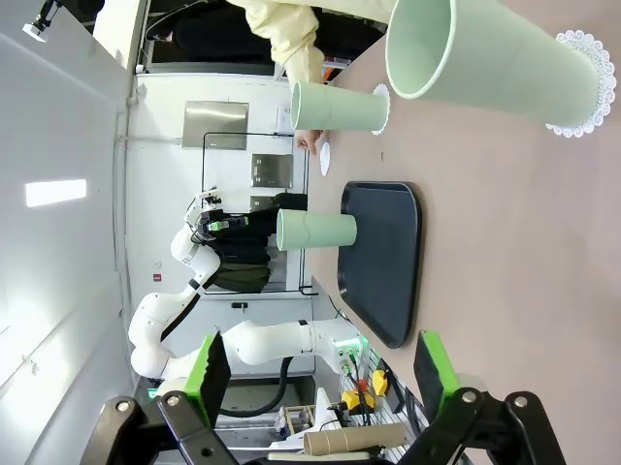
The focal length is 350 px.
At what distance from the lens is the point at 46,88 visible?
1.773m

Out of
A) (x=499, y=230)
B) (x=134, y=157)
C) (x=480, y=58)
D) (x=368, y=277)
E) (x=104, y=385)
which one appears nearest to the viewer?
(x=480, y=58)

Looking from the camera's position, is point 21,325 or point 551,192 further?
point 21,325

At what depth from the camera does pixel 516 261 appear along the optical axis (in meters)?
0.303

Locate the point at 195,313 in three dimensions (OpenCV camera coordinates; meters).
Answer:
(-1.526, 0.904, 4.333)

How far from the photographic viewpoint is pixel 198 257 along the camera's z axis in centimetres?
112.6

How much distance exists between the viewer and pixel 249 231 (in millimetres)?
4124

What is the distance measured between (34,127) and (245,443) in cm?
365.9

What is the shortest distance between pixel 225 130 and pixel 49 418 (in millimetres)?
3612

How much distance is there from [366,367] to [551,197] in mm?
865

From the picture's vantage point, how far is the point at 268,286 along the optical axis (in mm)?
4561

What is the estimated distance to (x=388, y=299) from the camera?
0.582 metres

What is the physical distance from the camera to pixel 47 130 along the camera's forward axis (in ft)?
6.312

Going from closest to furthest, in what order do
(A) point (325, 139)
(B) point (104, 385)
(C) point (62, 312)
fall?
(A) point (325, 139) < (C) point (62, 312) < (B) point (104, 385)

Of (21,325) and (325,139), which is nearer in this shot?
(325,139)

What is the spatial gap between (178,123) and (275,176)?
4.590ft

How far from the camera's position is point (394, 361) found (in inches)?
21.86

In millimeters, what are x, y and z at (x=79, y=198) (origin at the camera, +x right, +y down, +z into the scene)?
(-2103, -411, 2657)

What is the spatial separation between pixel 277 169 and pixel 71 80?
8.867ft

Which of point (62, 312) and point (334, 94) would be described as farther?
point (62, 312)

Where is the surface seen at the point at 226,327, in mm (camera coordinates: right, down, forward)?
(-1136, 1105, 4435)

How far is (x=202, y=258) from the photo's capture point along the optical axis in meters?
1.134

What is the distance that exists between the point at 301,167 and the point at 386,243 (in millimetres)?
3943
